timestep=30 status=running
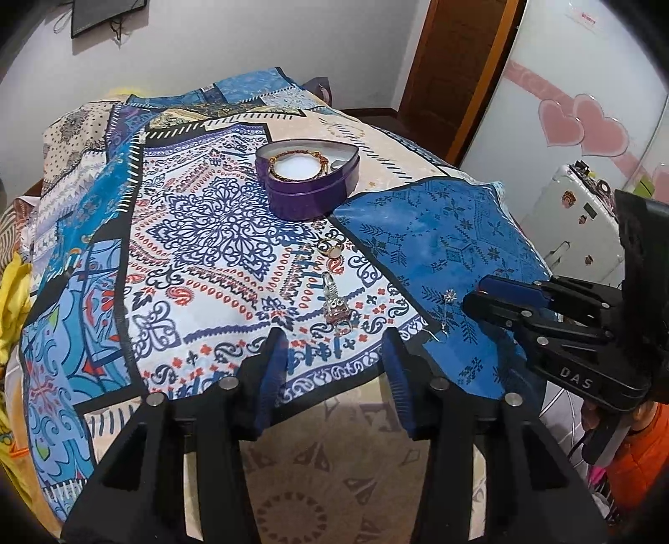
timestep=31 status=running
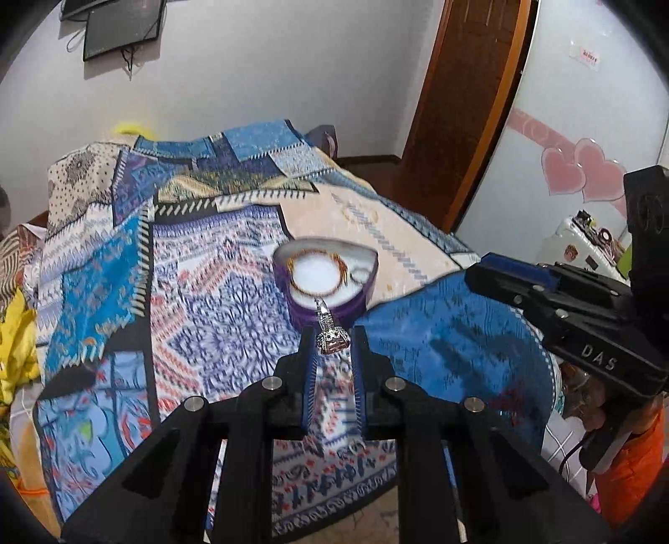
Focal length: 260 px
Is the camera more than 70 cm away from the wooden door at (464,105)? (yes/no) yes
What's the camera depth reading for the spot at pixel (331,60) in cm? 121.0 cm
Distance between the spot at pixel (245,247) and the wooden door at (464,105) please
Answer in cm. 192.4 cm
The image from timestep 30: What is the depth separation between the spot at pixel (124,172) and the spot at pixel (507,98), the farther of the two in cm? 54.1 cm
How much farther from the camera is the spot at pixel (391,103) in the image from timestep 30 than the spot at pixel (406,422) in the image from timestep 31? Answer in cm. 186.0 cm
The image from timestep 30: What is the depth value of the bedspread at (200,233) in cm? 18.3 cm
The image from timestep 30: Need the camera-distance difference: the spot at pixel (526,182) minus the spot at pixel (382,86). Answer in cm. -84.9 cm
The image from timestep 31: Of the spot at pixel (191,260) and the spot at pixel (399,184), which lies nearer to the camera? the spot at pixel (191,260)
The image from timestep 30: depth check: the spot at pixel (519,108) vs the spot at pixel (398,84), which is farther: the spot at pixel (398,84)
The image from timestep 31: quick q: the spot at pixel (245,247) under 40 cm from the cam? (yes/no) yes
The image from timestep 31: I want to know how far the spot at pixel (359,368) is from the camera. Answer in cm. 8.9 cm
